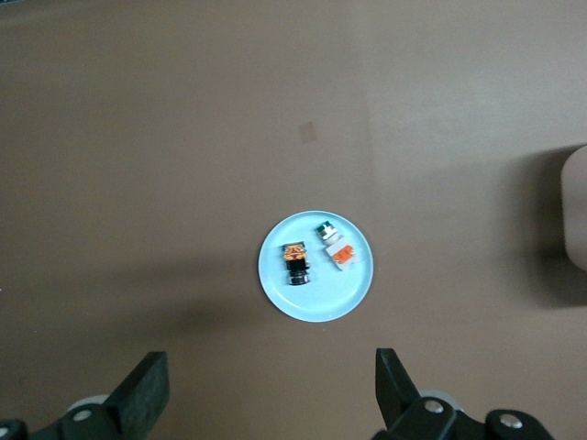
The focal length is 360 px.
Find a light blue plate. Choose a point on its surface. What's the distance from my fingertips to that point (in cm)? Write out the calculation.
Where the fingertips would meet: at (274, 358), depth ≈ 16.4 cm
Light blue plate: at (335, 291), depth ≈ 58.4 cm
Forward = object depth − fingertip depth = 58.4 − 16.4 = 42.0 cm
Right of the fingertips ≈ 7.3 cm
Down from the fingertips ≈ 4.8 cm
Straight-line distance = √(forward² + right² + down²) = √(42.0² + 7.3² + 4.8²) = 42.9 cm
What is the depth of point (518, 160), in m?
0.547
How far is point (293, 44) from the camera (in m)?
0.544
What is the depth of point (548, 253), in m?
0.562
